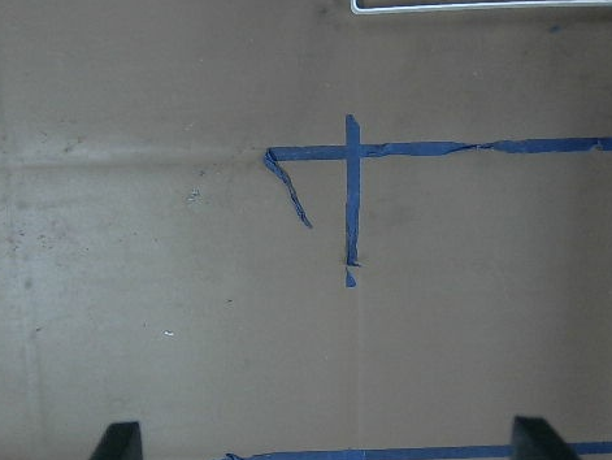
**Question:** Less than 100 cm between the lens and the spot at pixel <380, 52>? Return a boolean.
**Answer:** True

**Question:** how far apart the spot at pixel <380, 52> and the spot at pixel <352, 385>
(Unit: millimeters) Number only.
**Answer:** 254

